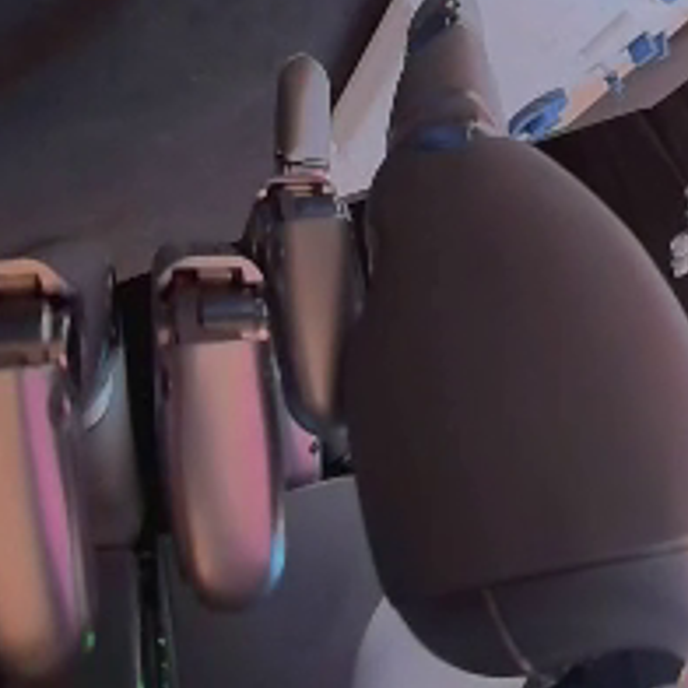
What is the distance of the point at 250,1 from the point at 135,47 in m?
0.045

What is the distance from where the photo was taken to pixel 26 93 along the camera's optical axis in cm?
14.0

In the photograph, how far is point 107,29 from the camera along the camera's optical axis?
13.3cm

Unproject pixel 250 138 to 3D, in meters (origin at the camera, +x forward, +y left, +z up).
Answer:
(0.240, 0.051, 0.086)

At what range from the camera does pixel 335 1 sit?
16.9 centimetres

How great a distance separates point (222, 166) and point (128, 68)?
10.2 centimetres

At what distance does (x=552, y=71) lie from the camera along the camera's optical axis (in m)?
0.313

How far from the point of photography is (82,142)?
17.9cm

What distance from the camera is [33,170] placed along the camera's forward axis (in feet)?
0.590

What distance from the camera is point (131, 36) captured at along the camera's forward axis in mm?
141

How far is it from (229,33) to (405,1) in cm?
7.6

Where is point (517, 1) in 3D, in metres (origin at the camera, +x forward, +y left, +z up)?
(0.207, -0.091, 0.141)

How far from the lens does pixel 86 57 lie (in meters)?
0.139

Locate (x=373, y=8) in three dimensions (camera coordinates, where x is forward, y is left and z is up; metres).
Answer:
(0.181, -0.011, 0.115)

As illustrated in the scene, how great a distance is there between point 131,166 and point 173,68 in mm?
63

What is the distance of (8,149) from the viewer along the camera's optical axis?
16.0cm
